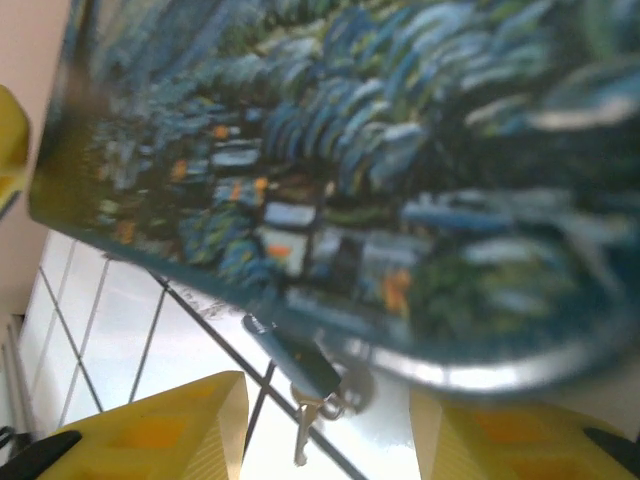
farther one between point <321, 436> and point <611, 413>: Point <321, 436>
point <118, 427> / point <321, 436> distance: 0.07 m
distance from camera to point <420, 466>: 0.09 m
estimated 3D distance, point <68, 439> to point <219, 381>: 0.03 m
